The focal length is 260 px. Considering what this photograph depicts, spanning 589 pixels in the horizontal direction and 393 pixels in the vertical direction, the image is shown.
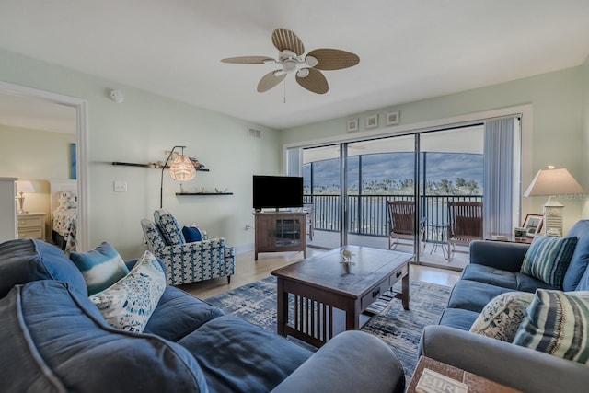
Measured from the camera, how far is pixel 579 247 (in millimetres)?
1600

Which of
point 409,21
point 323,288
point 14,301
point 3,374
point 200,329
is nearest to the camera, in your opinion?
point 3,374

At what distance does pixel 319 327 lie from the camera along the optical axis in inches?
71.1

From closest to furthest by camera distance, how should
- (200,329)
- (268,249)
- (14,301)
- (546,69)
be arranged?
(14,301)
(200,329)
(546,69)
(268,249)

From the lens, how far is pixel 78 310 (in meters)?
0.65

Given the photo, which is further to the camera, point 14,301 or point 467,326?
point 467,326

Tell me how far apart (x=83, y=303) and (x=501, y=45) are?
341 centimetres

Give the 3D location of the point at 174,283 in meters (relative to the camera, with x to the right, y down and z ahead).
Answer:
(-1.31, 0.94, 2.80)

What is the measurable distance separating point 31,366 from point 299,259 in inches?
157

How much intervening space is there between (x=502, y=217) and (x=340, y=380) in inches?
169

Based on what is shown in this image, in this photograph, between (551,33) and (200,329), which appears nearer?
(200,329)

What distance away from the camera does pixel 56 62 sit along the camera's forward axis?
2.69 metres

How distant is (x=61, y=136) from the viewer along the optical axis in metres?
5.49

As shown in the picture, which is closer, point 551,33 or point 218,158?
point 551,33

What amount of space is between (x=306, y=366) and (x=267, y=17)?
7.37 ft

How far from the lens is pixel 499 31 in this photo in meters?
2.14

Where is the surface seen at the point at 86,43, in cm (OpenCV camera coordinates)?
(-189, -139, 233)

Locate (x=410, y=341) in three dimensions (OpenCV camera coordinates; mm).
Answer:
(845, 1056, 1862)

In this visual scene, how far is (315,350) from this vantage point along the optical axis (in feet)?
5.93

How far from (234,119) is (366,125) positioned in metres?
2.29

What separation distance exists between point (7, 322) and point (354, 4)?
91.6 inches

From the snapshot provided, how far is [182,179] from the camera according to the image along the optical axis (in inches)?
135

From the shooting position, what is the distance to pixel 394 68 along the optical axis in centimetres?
277
